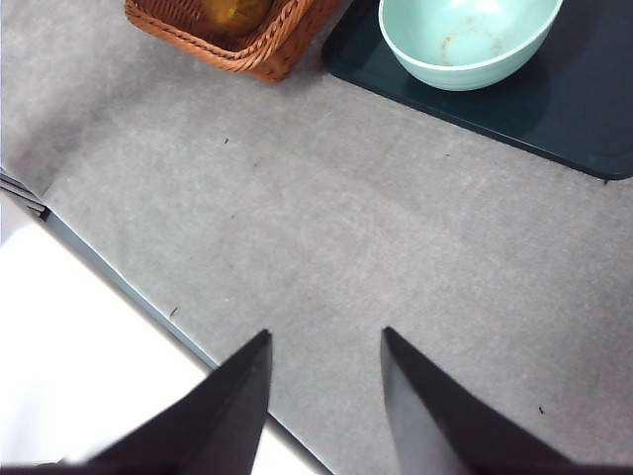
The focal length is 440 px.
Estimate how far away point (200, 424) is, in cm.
7.6
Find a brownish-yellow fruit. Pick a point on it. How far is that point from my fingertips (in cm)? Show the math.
Where the fingertips would meet: at (327, 343), depth ≈ 12.3 cm
Brownish-yellow fruit: at (229, 17), depth ≈ 39.9 cm
Forward = object depth − fingertip depth = 39.9 − 12.3 = 27.6 cm
Right of the fingertips ≈ -8.5 cm
Down from the fingertips ≈ -22.5 cm
Distance = √(forward² + right² + down²) = √(27.6² + (-8.5)² + (-22.5)²) = 36.6 cm
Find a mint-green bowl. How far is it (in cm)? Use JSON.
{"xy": [458, 45], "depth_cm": 35.3}
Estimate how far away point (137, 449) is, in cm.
7.0
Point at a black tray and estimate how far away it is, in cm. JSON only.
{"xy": [564, 109], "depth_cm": 31.1}
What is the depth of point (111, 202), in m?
0.43
